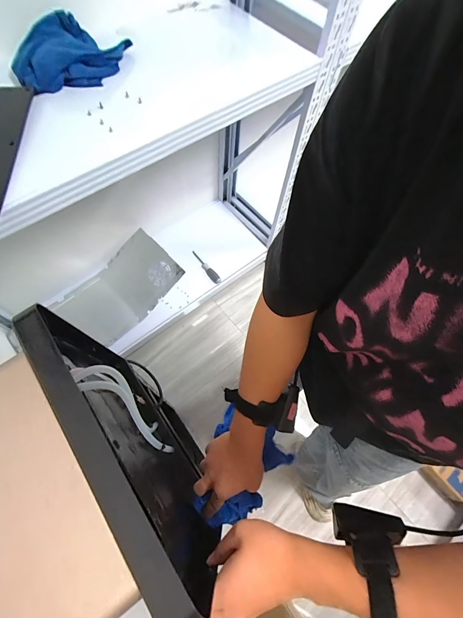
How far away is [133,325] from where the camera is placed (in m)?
1.249

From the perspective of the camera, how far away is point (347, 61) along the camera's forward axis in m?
0.803

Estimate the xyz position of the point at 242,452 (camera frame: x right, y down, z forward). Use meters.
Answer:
(0.015, 0.200, 0.408)

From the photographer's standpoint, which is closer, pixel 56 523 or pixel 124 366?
pixel 56 523

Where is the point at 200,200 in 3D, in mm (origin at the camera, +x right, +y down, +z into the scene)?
(-155, -534, 1456)

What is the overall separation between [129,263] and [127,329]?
0.319 m

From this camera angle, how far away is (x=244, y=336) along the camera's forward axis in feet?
4.629

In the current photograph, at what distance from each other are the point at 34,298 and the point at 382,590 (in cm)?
132.0

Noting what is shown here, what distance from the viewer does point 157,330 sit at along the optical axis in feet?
4.099

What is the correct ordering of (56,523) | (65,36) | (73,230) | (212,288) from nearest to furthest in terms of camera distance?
(56,523)
(65,36)
(73,230)
(212,288)

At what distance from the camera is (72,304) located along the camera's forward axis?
1253mm

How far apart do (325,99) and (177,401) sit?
1.176 metres

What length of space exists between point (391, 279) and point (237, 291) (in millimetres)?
1248

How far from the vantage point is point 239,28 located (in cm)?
90.7

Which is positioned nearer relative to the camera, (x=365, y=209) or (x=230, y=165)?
(x=365, y=209)

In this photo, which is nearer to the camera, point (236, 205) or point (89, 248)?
point (89, 248)

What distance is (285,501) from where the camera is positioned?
110.7cm

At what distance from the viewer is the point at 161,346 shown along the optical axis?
4.334ft

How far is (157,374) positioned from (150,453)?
0.815m

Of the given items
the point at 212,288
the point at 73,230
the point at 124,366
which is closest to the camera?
the point at 124,366

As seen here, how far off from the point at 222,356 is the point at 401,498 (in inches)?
35.45

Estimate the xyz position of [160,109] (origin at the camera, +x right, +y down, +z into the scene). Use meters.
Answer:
(-0.208, -0.580, 0.858)

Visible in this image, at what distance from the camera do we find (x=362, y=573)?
258mm
